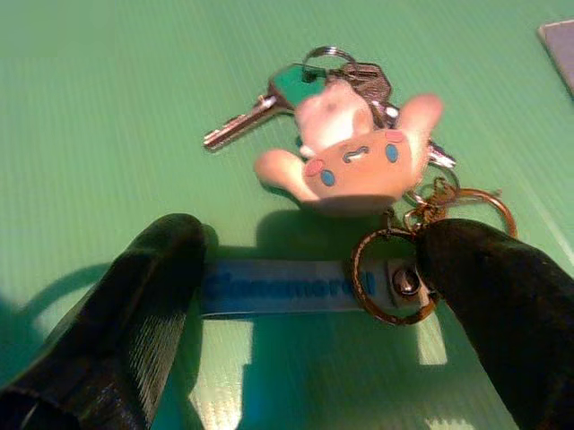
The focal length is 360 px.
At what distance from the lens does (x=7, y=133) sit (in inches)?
4.92

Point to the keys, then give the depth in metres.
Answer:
(341, 134), 0.102 metres

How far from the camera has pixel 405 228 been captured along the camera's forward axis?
107 mm

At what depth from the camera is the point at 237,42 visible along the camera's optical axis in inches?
5.50

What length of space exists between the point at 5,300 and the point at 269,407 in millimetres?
81

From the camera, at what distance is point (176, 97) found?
0.131m

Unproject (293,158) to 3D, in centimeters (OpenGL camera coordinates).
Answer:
(0.2, 1.5, -10.4)

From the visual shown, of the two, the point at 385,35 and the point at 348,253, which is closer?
the point at 348,253

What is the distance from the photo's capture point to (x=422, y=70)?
5.22 inches

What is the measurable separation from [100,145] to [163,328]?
0.078 meters

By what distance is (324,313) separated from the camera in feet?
0.334

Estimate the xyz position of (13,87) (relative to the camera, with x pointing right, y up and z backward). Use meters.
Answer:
(-0.100, 0.045, -0.132)

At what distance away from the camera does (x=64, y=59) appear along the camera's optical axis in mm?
137

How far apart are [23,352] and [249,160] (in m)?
0.084

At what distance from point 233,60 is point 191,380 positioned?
0.361 feet

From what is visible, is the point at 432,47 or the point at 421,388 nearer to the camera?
the point at 421,388

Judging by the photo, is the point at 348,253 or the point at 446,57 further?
the point at 446,57

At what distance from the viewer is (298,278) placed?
100 mm
